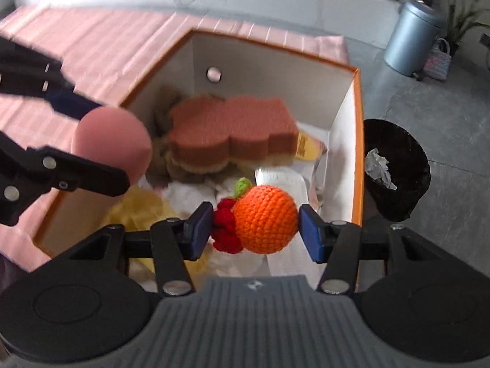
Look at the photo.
- If fog creeps into the image from the top edge, which of the red-brown sponge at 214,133 or the small orange crocheted fruit at 266,214 is swallowed first? Answer in JSON.
- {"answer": "the red-brown sponge"}
- Cropping in from just one edge, from which edge, top or bottom, would the small orange crocheted fruit at 266,214 survive longer than the red-brown sponge? Answer in JSON.
- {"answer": "top"}
